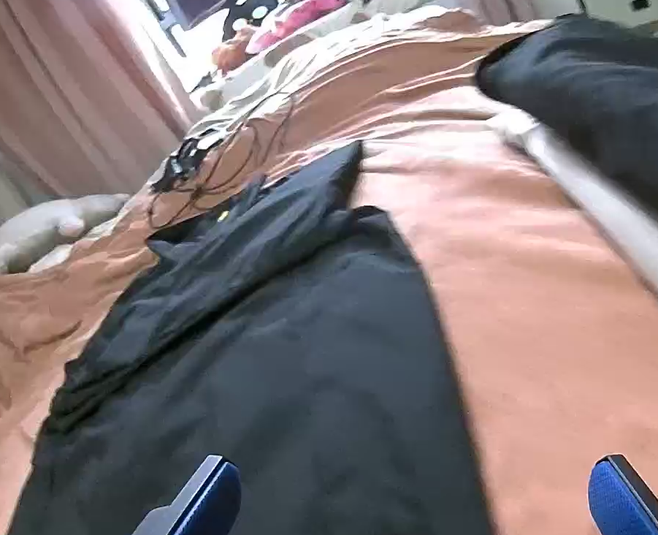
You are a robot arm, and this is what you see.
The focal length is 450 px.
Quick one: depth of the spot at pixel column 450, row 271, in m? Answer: Estimated at 0.291 m.
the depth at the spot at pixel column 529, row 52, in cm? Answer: 24.3 cm from the camera.
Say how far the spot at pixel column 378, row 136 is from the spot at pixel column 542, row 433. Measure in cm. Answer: That's roughly 50.2 cm.
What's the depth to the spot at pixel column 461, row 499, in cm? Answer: 16.4 cm from the camera.
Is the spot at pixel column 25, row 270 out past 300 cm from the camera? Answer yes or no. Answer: no
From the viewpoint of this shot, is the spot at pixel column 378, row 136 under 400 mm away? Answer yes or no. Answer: no
